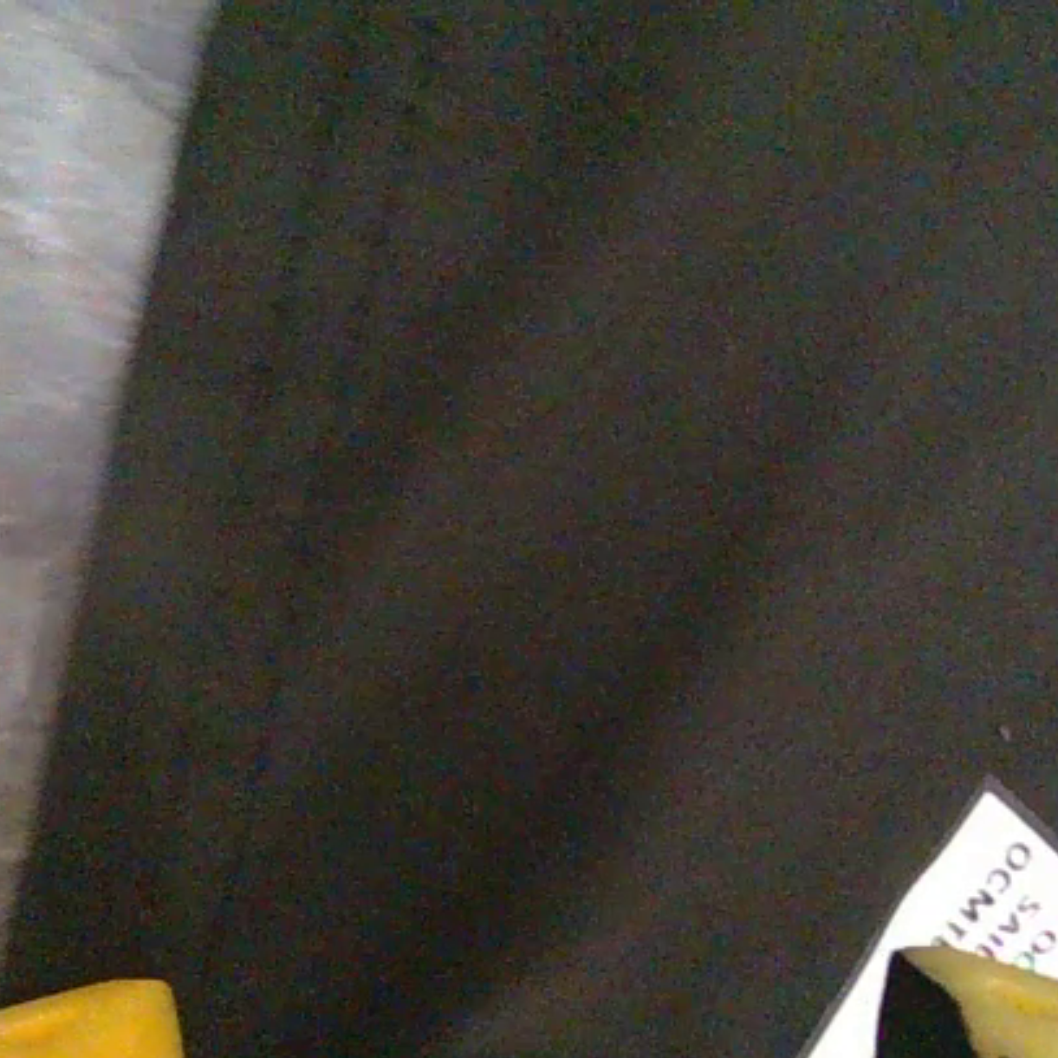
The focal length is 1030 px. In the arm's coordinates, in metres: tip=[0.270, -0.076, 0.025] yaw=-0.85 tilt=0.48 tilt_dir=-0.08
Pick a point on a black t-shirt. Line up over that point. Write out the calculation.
Black t-shirt: at (695, 440)
Where the gripper would land: (470, 931)
Offset right in the image ≈ 0.026 m
Offset up in the image ≈ 0.051 m
Image right, in the arm's axes = (cos(yaw), sin(yaw)) = (cos(-0.85), sin(-0.85)) = (0.660, -0.751)
Image up, in the arm's axes = (-sin(yaw), cos(yaw)) = (0.751, 0.660)
Move = offset right * image right + offset up * image up = 0.026 * (0.660, -0.751) + 0.051 * (0.751, 0.660) = (0.055, 0.014) m
New position = tip + move = (0.270, -0.076) + (0.055, 0.014) = (0.325, -0.062) m
Length of the move = sqrt(0.055^2 + 0.014^2) = 0.057 m
Already lined up (within 0.02 m)? 0.057 >= 0.02, so no
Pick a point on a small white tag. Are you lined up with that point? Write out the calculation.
Small white tag: at (1002, 895)
Where the gripper would land: (470, 931)
Offset right in the image ≈ 0.071 m
Offset up in the image ≈ -0.006 m (measured parallel to the ground, though from here the point appears above the landing spot)
Image right, in the arm's axes = (cos(yaw), sin(yaw)) = (cos(-0.85), sin(-0.85)) = (0.660, -0.751)
Image up, in the arm's axes = (-sin(yaw), cos(yaw)) = (0.751, 0.660)
Move = offset right * image right + offset up * image up = 0.071 * (0.660, -0.751) + (-0.006) * (0.751, 0.660) = (0.042, -0.057) m
New position = tip + move = (0.270, -0.076) + (0.042, -0.057) = (0.312, -0.133) m
Length of the move = sqrt(0.042^2 + (-0.057)^2) = 0.071 m
Lined up (within 0.02 m)? 0.071 >= 0.02, so no
